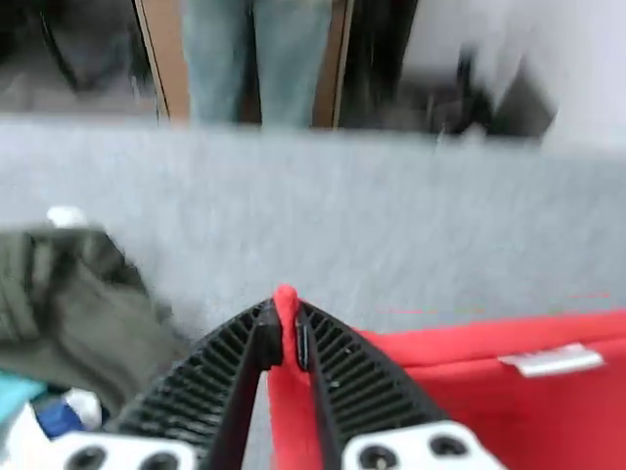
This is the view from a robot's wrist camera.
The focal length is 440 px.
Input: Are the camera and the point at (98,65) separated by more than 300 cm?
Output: No.
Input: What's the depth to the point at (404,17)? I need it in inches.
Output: Around 64 in.
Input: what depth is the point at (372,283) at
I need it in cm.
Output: Around 43 cm.
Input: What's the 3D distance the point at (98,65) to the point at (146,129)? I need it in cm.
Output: Around 151 cm.
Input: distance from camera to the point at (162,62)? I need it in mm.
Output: Around 1194 mm.
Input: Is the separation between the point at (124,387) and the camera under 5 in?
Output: No.
